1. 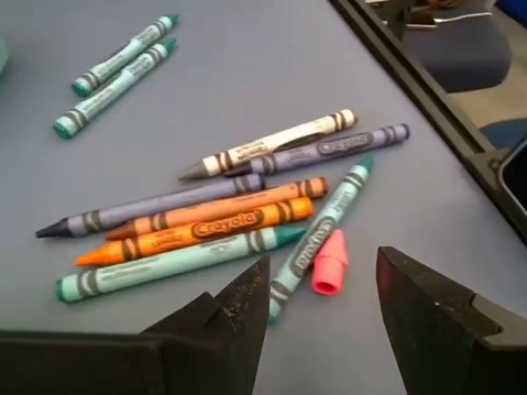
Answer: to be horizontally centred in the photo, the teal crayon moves right.
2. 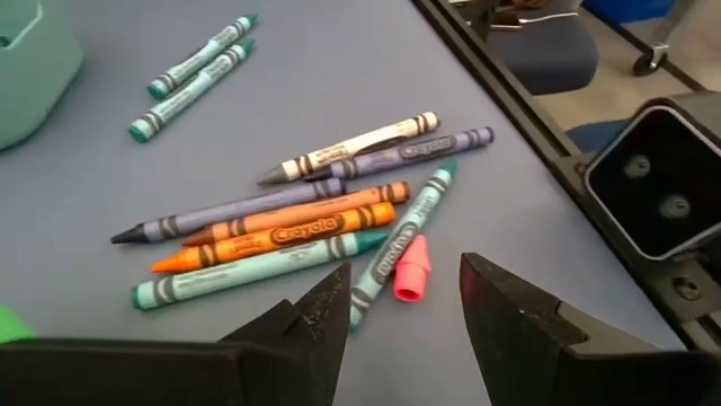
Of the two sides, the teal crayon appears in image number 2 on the left.
